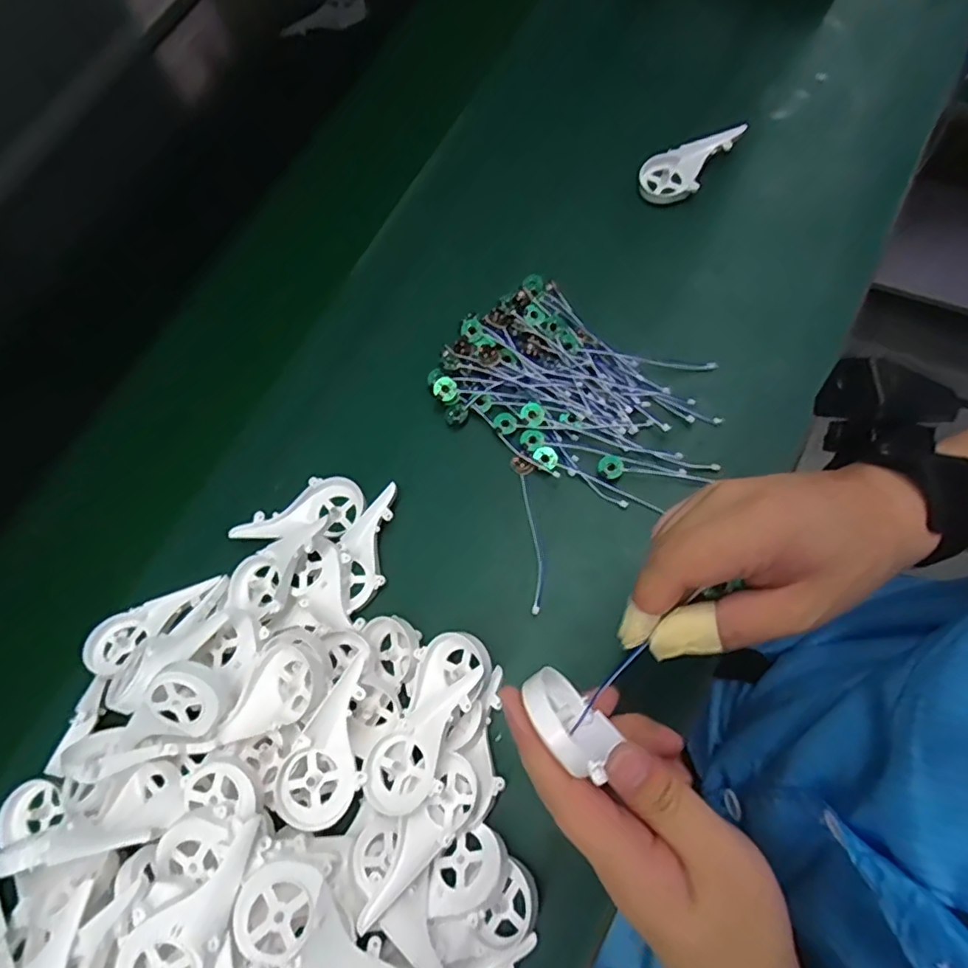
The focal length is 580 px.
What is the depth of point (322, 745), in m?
0.335
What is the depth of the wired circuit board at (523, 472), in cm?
40.8
